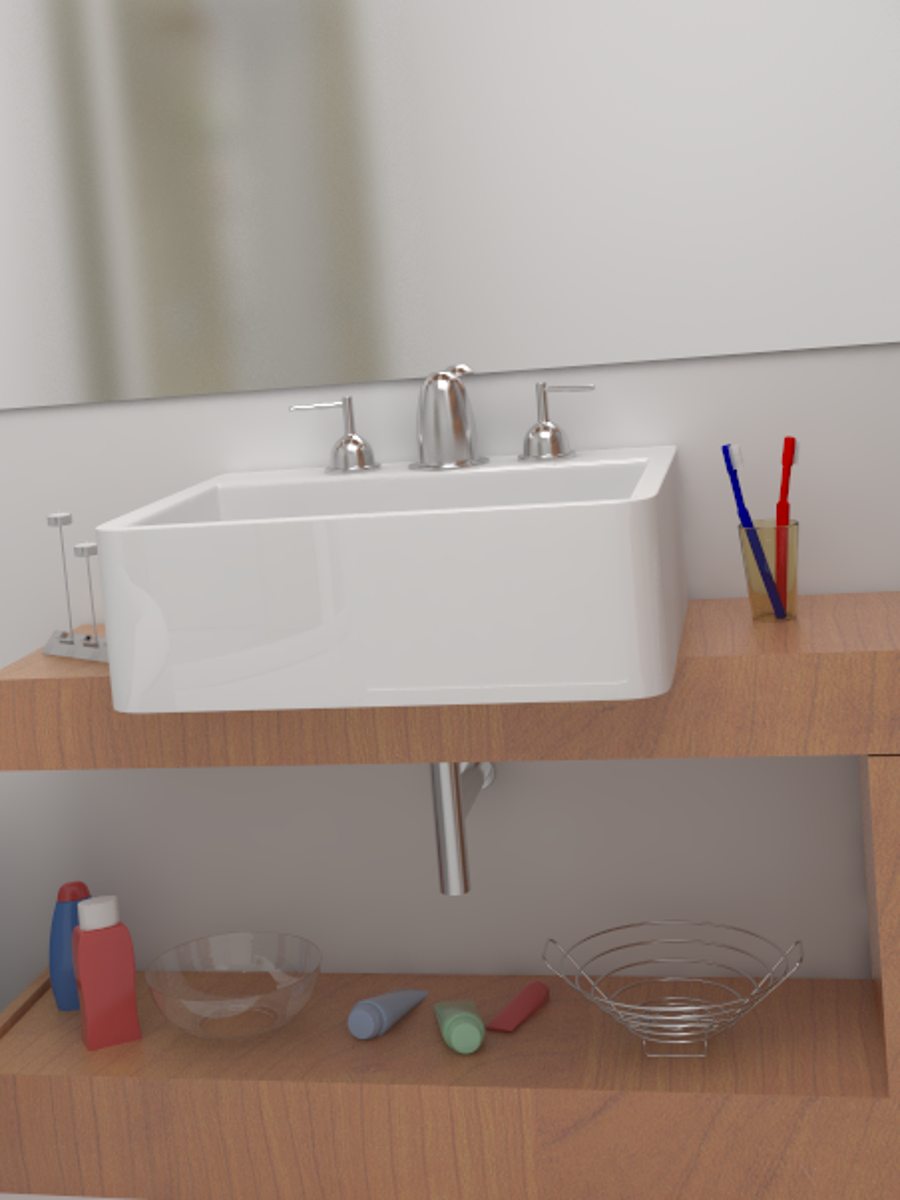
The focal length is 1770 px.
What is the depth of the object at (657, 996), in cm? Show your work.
Edges: (544, 960), (802, 960)
Physical span: about 33.4 cm
Span in pixels = 802 - 544 = 258 px
Depth = focal length * physical span / span in pixels = 1770 * 33.4 / 258 = 229.1 cm
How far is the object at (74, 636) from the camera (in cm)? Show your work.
Edges: (68, 512), (63, 657)
Physical span: about 20.0 cm
Span in pixels = sqrt((68 - 63)^2 + (657 - 512)^2) = 145 px
Depth = focal length * physical span / span in pixels = 1770 * 20.0 / 145 = 244.1 cm
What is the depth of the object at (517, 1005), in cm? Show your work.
Edges: (492, 1031), (545, 984)
Physical span: about 9.8 cm
Span in pixels = sqrt((545 - 492)^2 + (1031 - 984)^2) = 71 px
Depth = focal length * physical span / span in pixels = 1770 * 9.8 / 71 = 244.3 cm
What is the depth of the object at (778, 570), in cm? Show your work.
Edges: (768, 520), (768, 621)
Physical span: about 12.9 cm
Span in pixels = 621 - 520 = 101 px
Depth = focal length * physical span / span in pixels = 1770 * 12.9 / 101 = 226.1 cm
